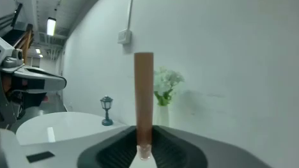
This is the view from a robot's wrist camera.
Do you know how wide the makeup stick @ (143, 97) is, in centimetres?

It measures about 1.7cm.

